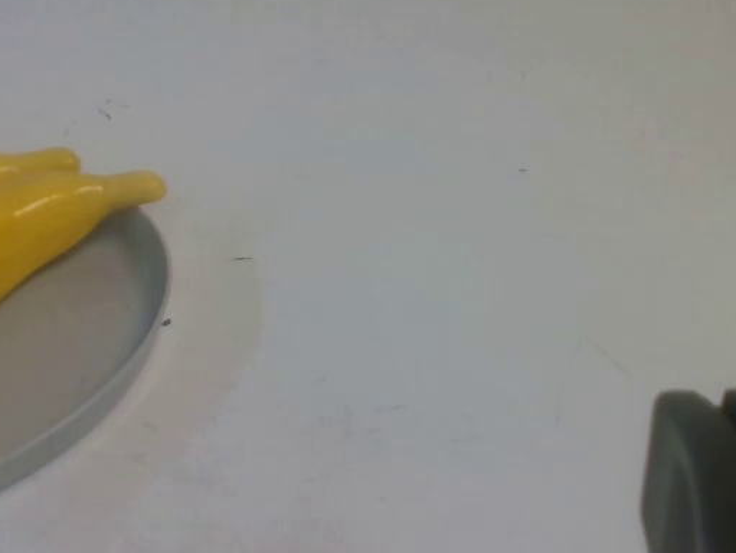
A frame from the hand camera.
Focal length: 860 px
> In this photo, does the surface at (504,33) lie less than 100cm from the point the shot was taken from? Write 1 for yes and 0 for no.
1
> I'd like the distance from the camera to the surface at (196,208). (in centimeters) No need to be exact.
I'd say 39cm.
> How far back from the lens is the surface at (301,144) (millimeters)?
Its depth is about 437mm.
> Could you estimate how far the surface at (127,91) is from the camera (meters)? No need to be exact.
The surface at (127,91) sits about 0.47m away.
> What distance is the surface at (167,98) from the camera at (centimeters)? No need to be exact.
About 47cm from the camera.
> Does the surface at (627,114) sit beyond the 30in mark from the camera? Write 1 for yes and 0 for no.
0
